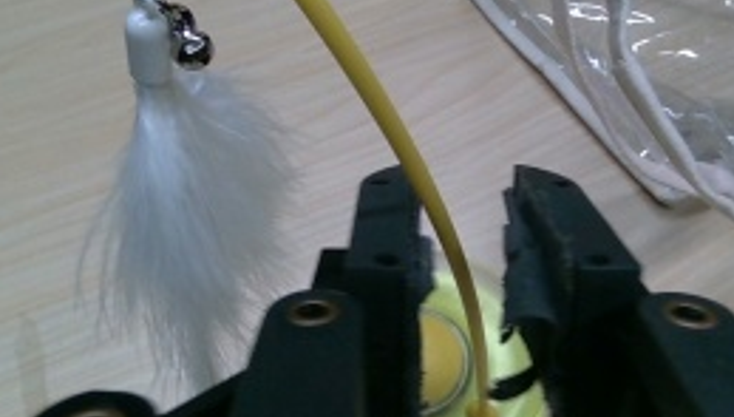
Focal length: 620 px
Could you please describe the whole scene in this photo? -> A black two-fingered gripper reaches in from the bottom of the picture over a pale wood-grain surface. A thin, curved yellow rod runs down from the top towards a yellow-green object between the fingers. A fluffy white feather with a shiny metallic piece above it is on the left, and a clear plastic item with white edging is at the upper right.
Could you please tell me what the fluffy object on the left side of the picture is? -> It is a white feather tuft with a white cap at its top.
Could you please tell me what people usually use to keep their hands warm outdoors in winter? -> Gloves or mittens.
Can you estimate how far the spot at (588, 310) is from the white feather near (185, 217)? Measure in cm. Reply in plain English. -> Measured in 3D, the distance from the white feather near (185, 217) to the spot at (588, 310) is 7.7 centimetres.
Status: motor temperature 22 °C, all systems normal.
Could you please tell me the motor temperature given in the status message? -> The motor temperature is 22 °C.
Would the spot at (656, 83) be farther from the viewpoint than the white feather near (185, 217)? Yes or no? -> yes
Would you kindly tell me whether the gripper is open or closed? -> It is open.
